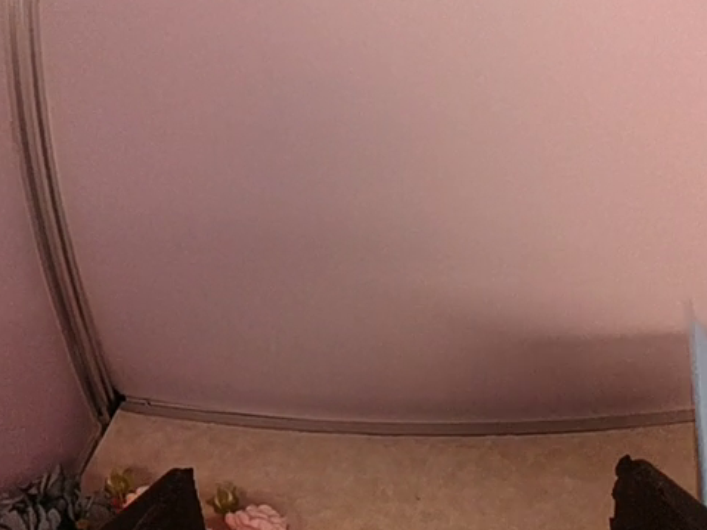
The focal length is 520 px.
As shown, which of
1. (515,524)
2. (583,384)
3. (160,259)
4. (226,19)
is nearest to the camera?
(226,19)

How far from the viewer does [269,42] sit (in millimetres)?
435

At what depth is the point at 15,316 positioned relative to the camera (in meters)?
0.49

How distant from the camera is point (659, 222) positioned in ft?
1.63

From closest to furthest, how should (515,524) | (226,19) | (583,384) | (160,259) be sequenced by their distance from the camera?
(226,19)
(515,524)
(160,259)
(583,384)

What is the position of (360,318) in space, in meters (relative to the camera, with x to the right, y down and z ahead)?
(0.008, 0.059, 0.575)

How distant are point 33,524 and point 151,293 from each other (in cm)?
29.6

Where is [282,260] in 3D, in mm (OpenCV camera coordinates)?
(-74, -4, 544)

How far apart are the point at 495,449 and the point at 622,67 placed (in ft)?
1.48

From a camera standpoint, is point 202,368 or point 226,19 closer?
point 226,19

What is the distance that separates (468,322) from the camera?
57.0 cm

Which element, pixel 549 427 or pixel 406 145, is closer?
pixel 406 145

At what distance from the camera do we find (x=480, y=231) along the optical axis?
51.3 cm

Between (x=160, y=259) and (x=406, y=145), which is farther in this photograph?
(x=160, y=259)

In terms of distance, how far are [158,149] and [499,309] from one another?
0.40 m

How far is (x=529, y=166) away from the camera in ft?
1.56

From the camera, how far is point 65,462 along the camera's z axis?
1.888 ft

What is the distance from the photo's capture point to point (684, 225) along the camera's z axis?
49.5 cm

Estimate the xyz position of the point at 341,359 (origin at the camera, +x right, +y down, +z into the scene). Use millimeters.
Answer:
(-14, 111, 606)

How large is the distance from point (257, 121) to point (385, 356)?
0.30 m

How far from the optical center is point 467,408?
2.089 feet

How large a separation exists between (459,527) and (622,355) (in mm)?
293

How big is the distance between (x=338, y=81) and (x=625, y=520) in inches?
16.89
